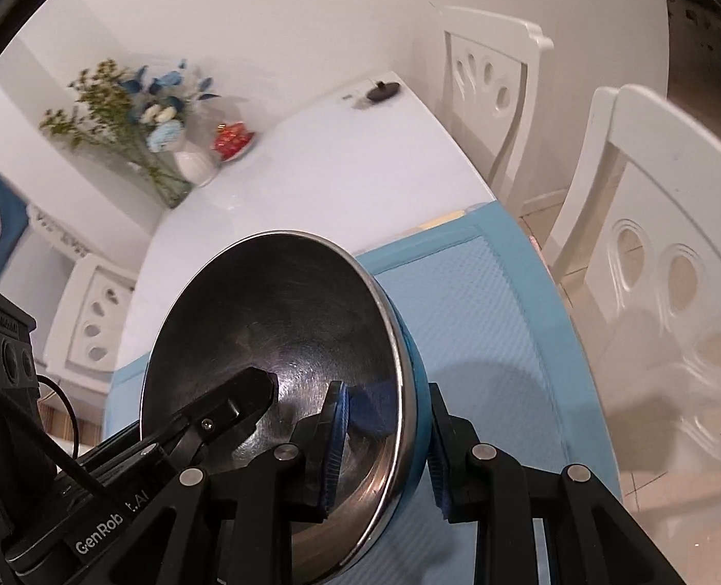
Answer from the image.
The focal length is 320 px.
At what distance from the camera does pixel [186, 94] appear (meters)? Roughly 0.571 m.
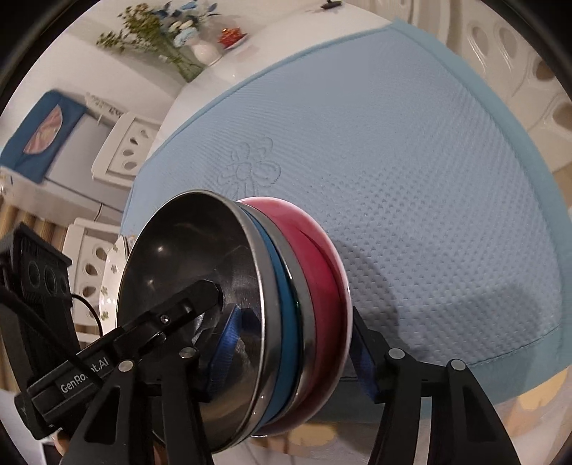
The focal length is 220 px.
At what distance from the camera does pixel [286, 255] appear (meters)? Roughly 0.087 m.
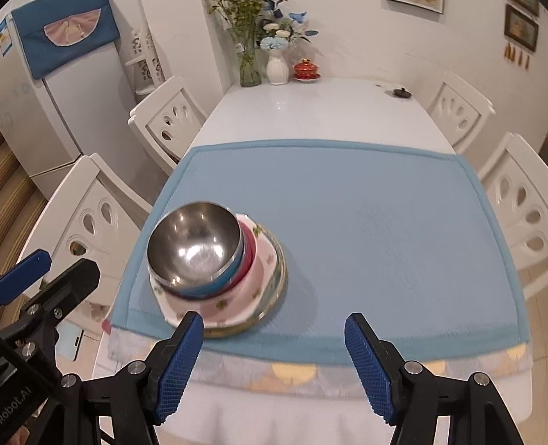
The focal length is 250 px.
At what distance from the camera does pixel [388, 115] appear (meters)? Roughly 0.686 m.
